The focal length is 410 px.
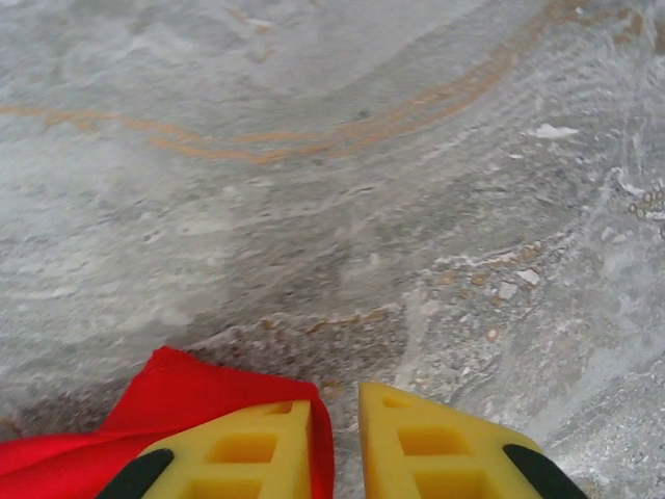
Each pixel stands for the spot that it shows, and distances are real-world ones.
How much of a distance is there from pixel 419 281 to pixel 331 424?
0.043m

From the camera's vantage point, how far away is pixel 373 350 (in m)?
0.105

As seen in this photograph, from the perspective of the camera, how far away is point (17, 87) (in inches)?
3.62

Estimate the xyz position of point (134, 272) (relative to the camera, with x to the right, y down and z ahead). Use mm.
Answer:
(-48, 6, 97)

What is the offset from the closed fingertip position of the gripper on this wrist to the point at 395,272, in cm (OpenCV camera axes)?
(1.5, -3.0, 1.1)

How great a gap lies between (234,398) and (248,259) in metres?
0.032

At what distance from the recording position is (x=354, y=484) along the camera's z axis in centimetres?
10.6

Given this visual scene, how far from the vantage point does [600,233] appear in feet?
0.359

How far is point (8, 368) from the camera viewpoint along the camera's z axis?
0.096m

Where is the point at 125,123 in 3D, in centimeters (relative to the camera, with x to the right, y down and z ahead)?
(-4.9, -3.0, 9.5)

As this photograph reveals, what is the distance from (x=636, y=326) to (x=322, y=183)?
96mm

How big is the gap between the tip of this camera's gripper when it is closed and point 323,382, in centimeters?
1.1

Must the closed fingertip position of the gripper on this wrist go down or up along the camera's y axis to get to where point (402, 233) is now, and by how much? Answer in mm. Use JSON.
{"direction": "up", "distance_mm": 40}

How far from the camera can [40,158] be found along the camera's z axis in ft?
0.306

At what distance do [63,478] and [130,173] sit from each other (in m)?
0.068

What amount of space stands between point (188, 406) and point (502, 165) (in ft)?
0.313

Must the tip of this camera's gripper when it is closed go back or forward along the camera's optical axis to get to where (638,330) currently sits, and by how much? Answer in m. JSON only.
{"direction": "forward", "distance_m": 0.019}

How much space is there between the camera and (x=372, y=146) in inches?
3.99

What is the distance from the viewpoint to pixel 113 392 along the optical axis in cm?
9.8

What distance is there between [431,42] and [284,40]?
3.7cm

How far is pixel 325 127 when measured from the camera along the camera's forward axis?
10.0cm

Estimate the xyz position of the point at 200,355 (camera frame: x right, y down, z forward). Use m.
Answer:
(-0.033, 0.026, 0.100)
